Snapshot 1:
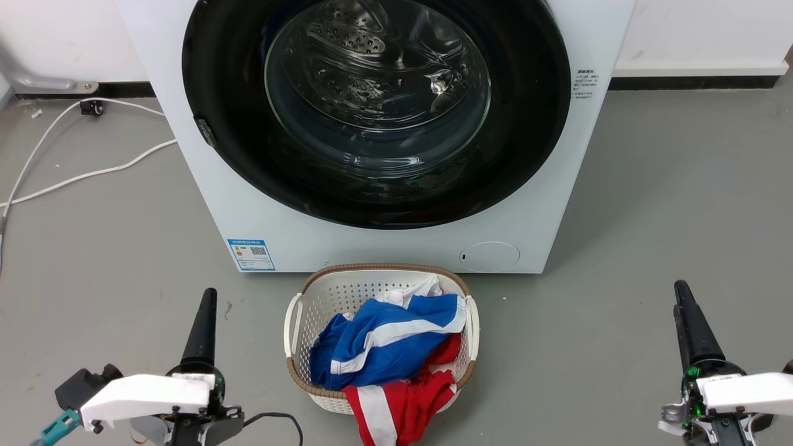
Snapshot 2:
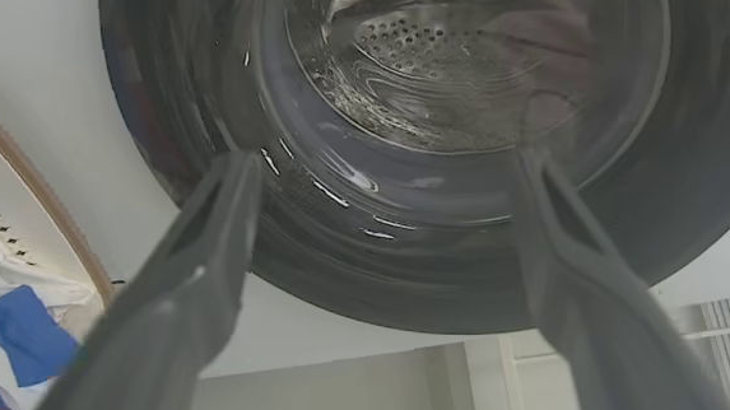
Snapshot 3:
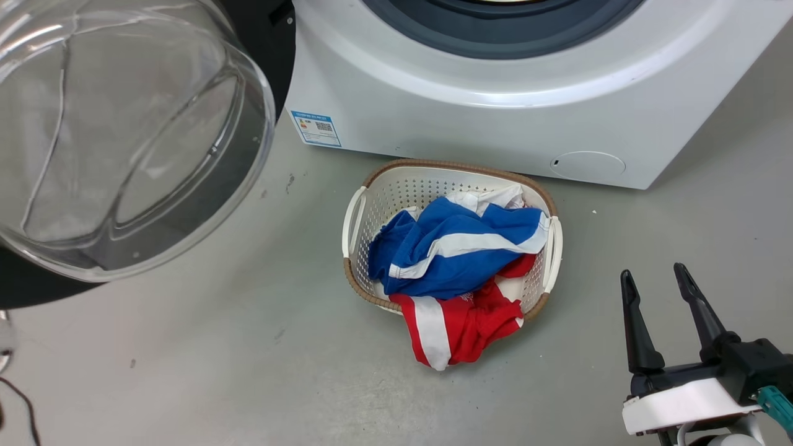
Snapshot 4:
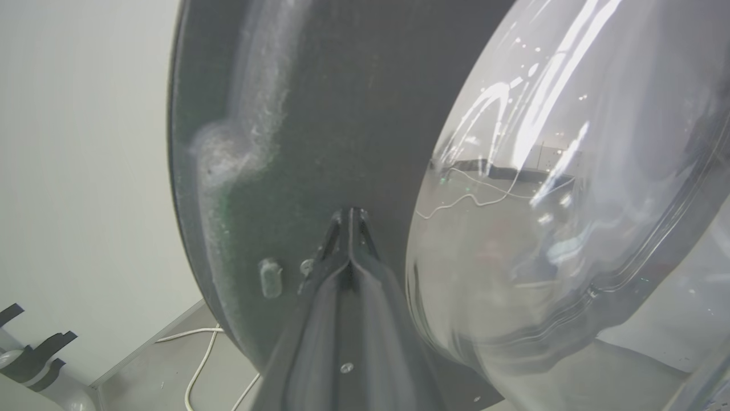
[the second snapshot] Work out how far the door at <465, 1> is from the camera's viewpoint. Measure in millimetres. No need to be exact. 463 mm
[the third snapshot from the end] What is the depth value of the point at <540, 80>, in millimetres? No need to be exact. 487 mm
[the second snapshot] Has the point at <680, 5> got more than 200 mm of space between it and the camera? yes
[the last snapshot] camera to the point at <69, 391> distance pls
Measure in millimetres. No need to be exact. 543 mm
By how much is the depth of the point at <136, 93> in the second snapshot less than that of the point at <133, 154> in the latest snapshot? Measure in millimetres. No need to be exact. 74 mm
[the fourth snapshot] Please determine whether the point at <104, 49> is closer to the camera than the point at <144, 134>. yes
